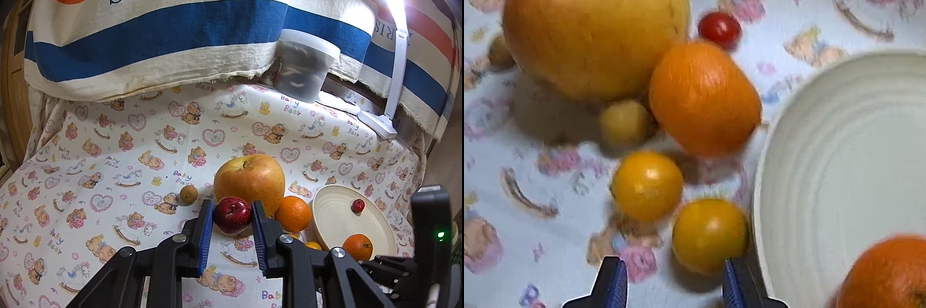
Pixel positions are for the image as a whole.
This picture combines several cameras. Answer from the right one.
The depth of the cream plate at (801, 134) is 156mm.
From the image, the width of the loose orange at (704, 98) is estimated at 49mm.
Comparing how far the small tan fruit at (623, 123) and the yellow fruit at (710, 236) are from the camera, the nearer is the yellow fruit.
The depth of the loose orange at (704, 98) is 146mm.
